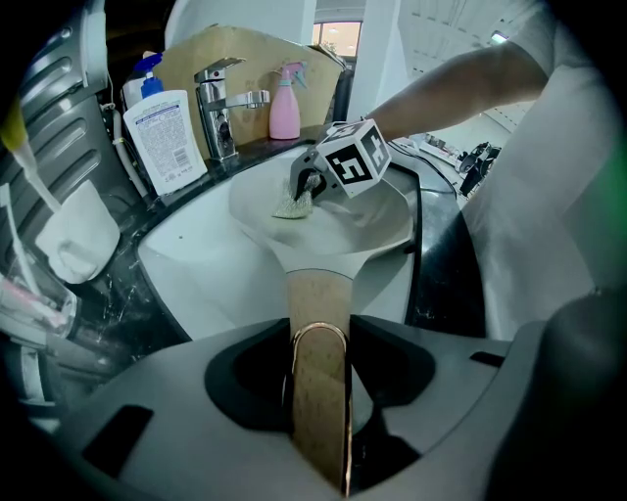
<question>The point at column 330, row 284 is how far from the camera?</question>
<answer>11.6 cm</answer>
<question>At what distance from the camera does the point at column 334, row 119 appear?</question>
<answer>119.4 cm</answer>
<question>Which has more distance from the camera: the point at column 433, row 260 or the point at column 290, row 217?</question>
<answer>the point at column 290, row 217</answer>
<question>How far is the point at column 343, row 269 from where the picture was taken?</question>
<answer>12.6 cm</answer>
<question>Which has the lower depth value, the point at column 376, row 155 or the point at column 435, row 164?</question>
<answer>the point at column 376, row 155</answer>
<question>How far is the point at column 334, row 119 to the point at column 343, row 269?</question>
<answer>167.8 cm</answer>
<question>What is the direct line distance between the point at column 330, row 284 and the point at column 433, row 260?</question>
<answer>11.3 cm</answer>
